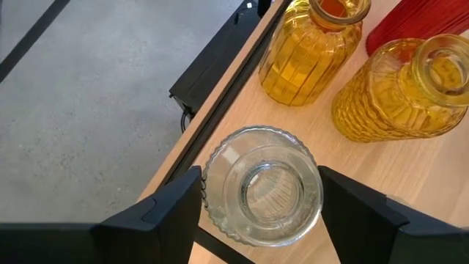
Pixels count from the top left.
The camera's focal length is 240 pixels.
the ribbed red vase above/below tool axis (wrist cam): up by 8 cm
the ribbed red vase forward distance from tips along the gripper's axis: 11 cm
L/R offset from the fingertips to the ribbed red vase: right by 14 cm
